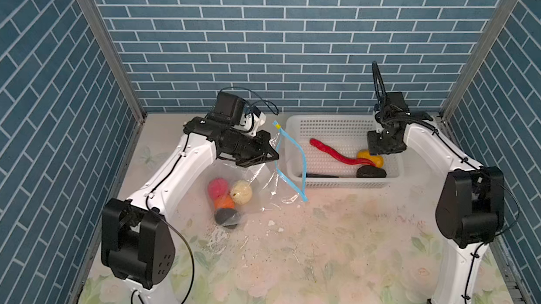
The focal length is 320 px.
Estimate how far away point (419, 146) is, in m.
0.680
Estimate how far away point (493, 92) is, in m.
1.003
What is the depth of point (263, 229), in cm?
93.8
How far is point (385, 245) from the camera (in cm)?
91.0
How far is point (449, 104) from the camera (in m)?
1.216
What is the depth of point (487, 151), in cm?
103.6
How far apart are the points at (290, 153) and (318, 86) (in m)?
0.322
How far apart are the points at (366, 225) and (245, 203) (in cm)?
36.4
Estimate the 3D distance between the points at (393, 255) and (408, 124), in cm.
40.3
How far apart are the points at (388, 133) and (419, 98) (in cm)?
55.0
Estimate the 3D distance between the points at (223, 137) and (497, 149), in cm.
85.8
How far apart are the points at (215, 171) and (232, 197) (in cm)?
10.7
